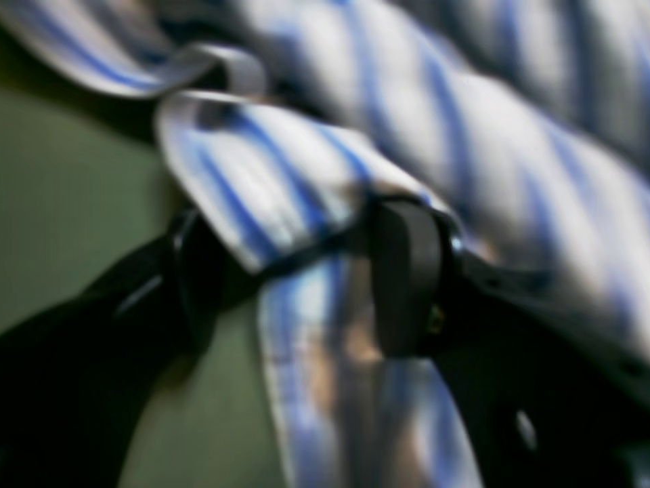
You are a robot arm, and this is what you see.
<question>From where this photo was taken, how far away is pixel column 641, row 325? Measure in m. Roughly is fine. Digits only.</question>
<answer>0.13</answer>
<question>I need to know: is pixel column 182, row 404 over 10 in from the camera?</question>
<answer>no</answer>
